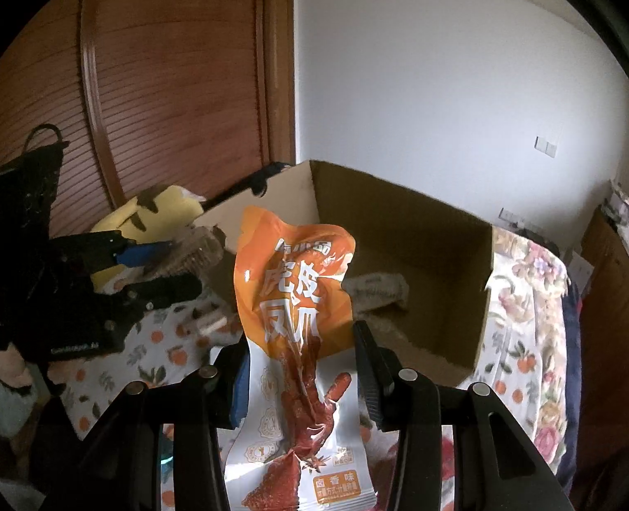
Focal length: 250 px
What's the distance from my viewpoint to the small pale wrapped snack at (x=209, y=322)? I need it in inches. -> 11.8
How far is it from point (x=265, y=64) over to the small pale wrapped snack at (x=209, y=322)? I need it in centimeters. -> 104.1
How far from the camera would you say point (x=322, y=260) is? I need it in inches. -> 5.0
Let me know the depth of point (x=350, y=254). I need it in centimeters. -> 14.3
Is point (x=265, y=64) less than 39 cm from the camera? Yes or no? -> no
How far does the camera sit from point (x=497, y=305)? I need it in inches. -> 25.2
